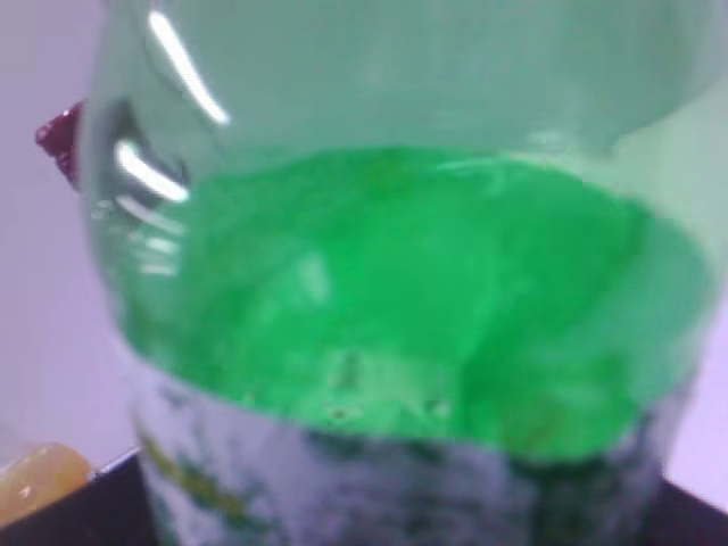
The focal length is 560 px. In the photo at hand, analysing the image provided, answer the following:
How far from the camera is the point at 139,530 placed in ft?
0.204

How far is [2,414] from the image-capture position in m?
0.286

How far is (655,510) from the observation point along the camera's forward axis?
2.71 inches

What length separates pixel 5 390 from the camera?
0.287 m

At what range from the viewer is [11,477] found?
0.782ft

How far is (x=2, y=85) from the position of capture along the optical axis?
32.1cm

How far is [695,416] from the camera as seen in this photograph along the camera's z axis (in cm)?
23.3

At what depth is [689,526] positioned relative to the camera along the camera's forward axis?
0.213 ft
